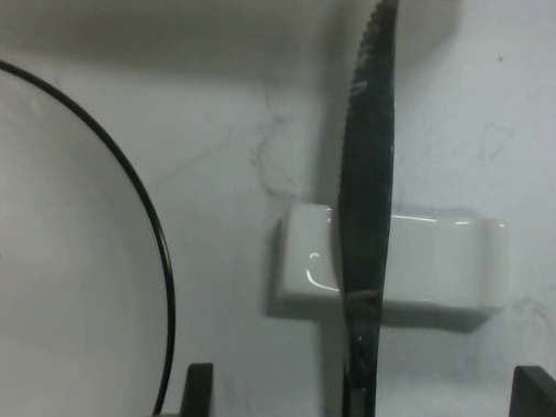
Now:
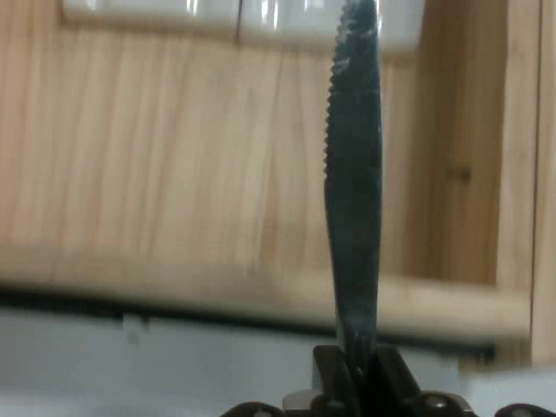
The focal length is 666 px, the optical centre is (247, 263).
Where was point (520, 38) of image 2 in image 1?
out of view
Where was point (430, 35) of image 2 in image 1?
out of view
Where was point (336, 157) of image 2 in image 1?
moved
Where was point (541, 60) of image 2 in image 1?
out of view
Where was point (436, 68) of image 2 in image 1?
out of view
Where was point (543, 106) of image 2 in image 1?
out of view
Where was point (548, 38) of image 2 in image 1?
out of view
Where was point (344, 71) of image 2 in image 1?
moved
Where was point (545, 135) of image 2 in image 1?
out of view
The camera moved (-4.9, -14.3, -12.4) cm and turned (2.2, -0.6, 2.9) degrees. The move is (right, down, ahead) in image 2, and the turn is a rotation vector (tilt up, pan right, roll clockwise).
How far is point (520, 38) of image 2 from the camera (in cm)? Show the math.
In image 1: out of view, so can't triangulate
Depth ≈ 31.2 cm
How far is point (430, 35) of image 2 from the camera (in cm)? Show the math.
In image 1: out of view, so can't triangulate
Depth ≈ 41.5 cm
